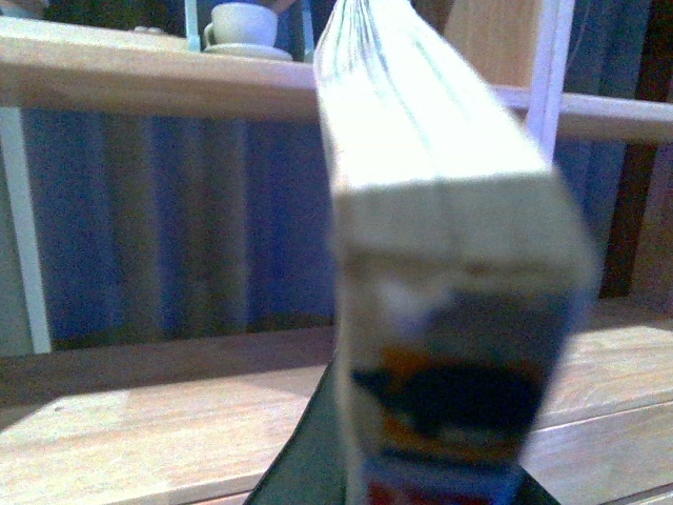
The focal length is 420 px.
Q1. How far from the camera would you say the thin paperback at column 442, row 264 is? Use a full sentence.
A1. From the viewpoint of this photo, the thin paperback at column 442, row 264 is 2.6 in away.

Q2. Is the spot at pixel column 315, row 452 or is the spot at pixel column 98, row 449 the farther one from the camera? Use a full sentence.
A2. In this photo, of the spot at pixel column 315, row 452 and the spot at pixel column 98, row 449, the more distant one is the spot at pixel column 98, row 449.

Q3. The spot at pixel column 362, row 208 is it farther from camera than the spot at pixel column 108, row 473? Return a boolean.
A3. False

Q4. Find the depth of the spot at pixel column 121, row 256. Use a full sentence.
A4. Measured from the camera, the spot at pixel column 121, row 256 is 26.9 in away.

Q5. Identify the one closer to the camera: the spot at pixel column 643, row 387 or the spot at pixel column 460, row 234. Use a full sentence.
A5. In the depth comparison of the spot at pixel column 643, row 387 and the spot at pixel column 460, row 234, the closer one is the spot at pixel column 460, row 234.

Q6. Please give distance of the spot at pixel column 460, row 234 from the thin paperback at column 442, row 264. Use a full sentence.
A6. The spot at pixel column 460, row 234 and the thin paperback at column 442, row 264 are 0.2 in apart.

Q7. Quick check: how far is the spot at pixel column 98, row 449 from the spot at pixel column 108, row 473? Use a full sentence.
A7. Between the spot at pixel column 98, row 449 and the spot at pixel column 108, row 473, the distance is 1.6 in.

